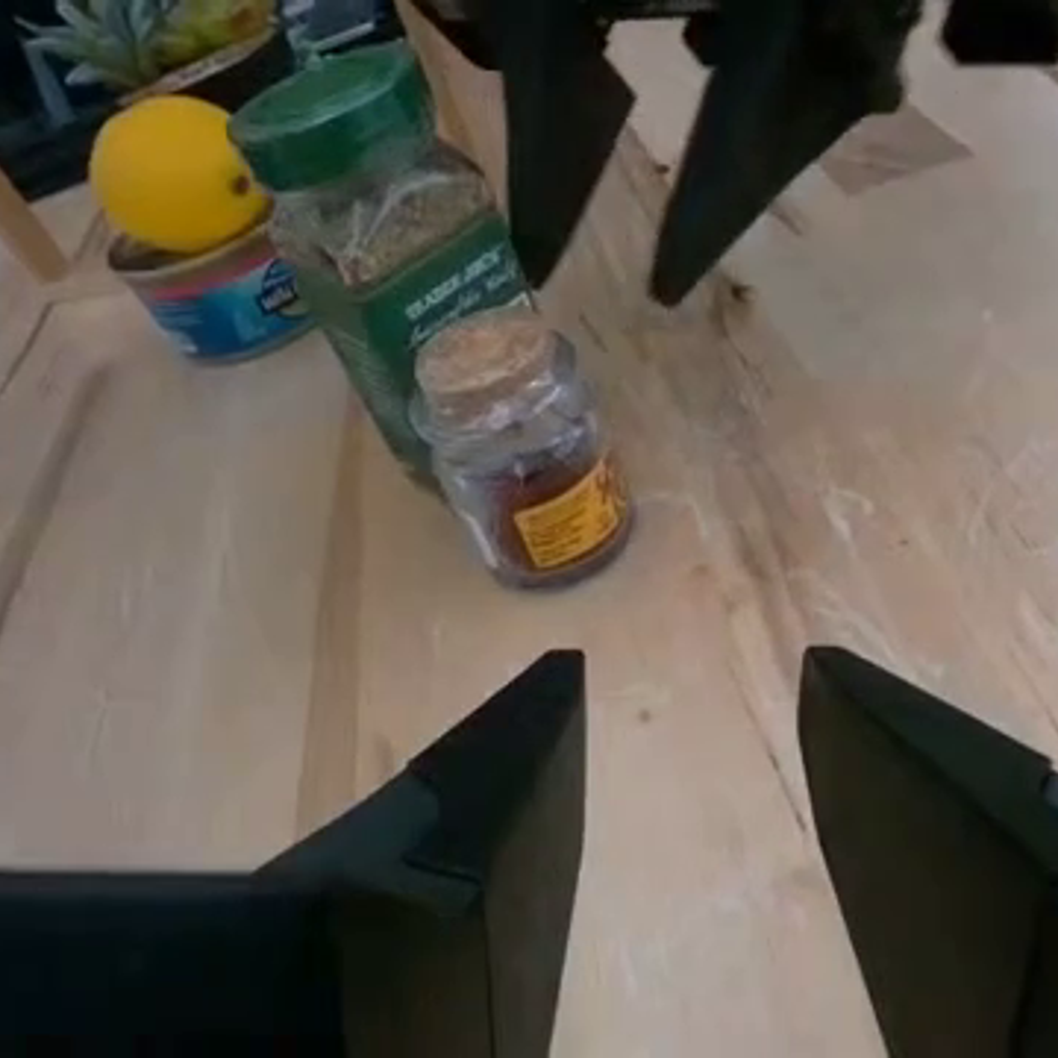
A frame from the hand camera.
How long is the jar at (504,412), measured along its longest visible side? Tell me briefly. Answer: Approximately 6.5 centimeters.
Please work out how wide the cork stopper is. Tell me briefly. Answer: Somewhere near 3.2 centimeters.
What's the z-distance of the cork stopper from the camera? Tell me briefly. Answer: Approximately 20.4 centimeters.
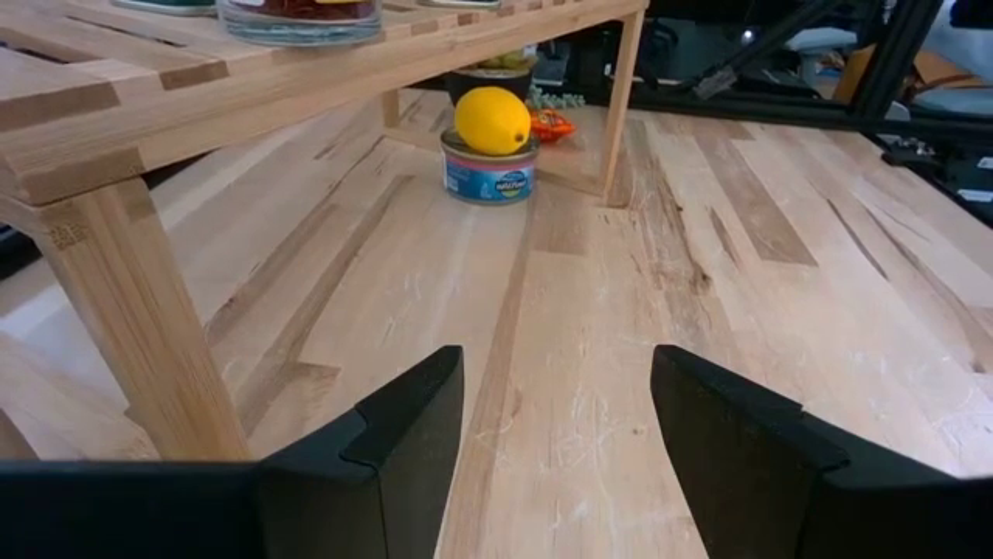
Please work out how wide the lemon is. Tell me briefly. Answer: Somewhere near 5.9 centimeters.
What's the z-distance of the lemon from the camera? Tell me briefly. Answer: Approximately 38.4 centimeters.
